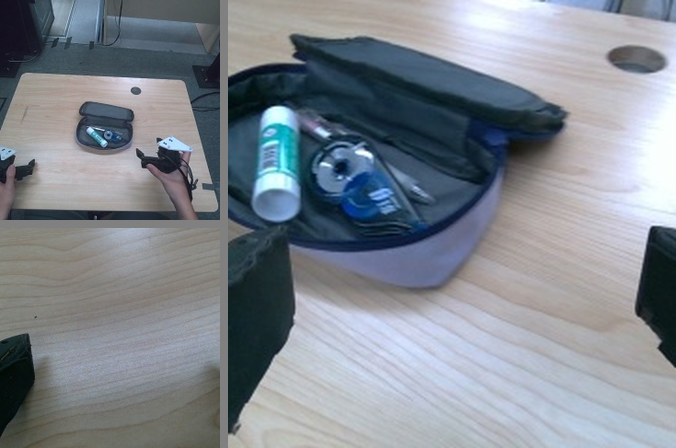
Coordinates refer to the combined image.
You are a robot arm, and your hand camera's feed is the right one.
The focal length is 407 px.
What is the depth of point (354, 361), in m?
0.20
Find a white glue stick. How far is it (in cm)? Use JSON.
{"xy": [275, 161], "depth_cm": 24.2}
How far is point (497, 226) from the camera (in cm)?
24.3
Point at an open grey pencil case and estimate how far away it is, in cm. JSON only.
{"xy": [412, 252], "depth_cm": 20.2}
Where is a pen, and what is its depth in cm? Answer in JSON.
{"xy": [412, 187], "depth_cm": 25.7}
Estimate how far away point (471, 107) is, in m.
0.24
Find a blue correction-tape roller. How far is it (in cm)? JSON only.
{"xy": [359, 184], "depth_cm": 24.5}
